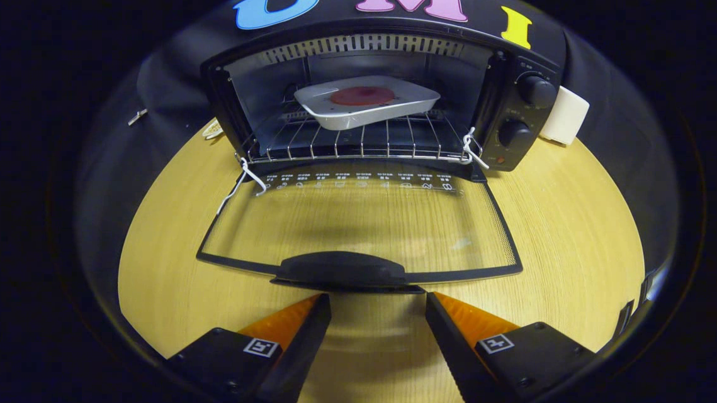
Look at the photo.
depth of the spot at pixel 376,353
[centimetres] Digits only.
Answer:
12.3
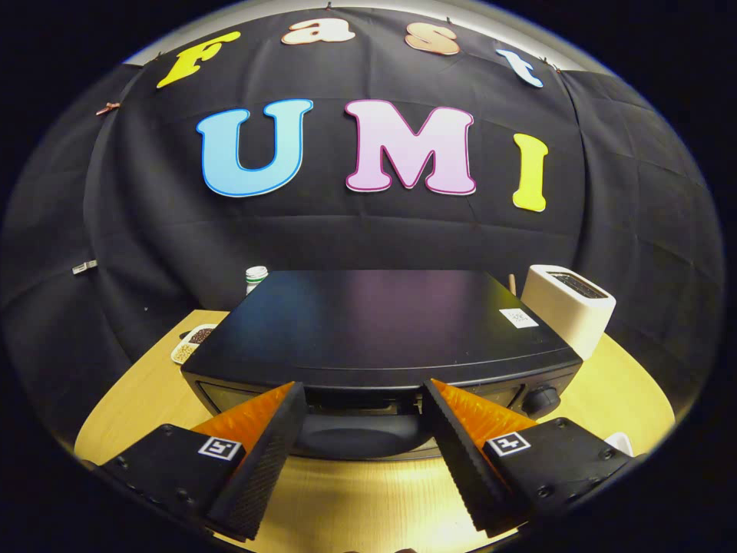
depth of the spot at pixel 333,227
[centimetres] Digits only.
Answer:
65.0
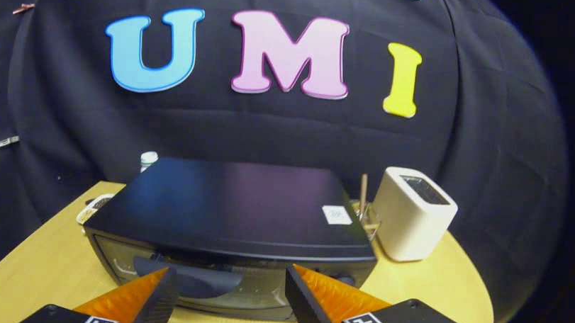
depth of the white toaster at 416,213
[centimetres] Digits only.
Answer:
38.2
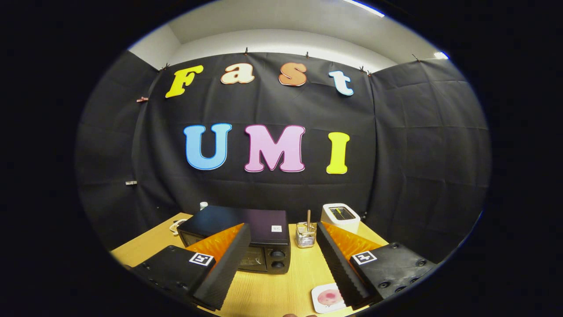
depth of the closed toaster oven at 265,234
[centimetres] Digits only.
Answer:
35.9
